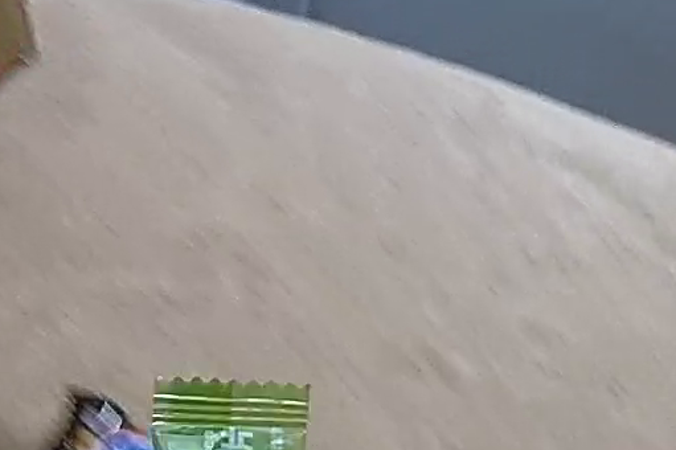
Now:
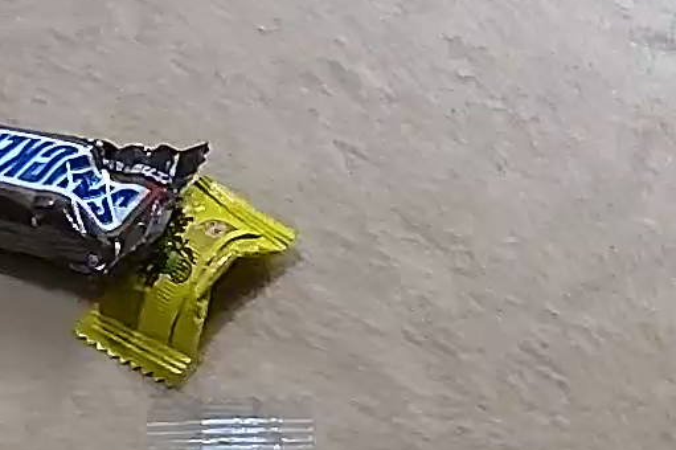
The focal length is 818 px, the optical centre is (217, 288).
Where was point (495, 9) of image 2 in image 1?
[566, 283]
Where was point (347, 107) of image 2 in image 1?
[443, 399]
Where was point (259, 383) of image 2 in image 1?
out of view
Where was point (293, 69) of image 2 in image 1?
[393, 354]
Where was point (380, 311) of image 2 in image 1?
out of view
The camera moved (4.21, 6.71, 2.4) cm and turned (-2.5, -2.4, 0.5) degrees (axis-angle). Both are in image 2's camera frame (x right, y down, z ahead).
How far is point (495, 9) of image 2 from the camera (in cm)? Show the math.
Match in image 1: (566, 283)
Lens distortion: too large to triangulate
Estimated depth ≈ 21.6 cm
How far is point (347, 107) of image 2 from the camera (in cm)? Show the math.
Match in image 1: (443, 399)
Lens distortion: too large to triangulate
Estimated depth ≈ 20.2 cm
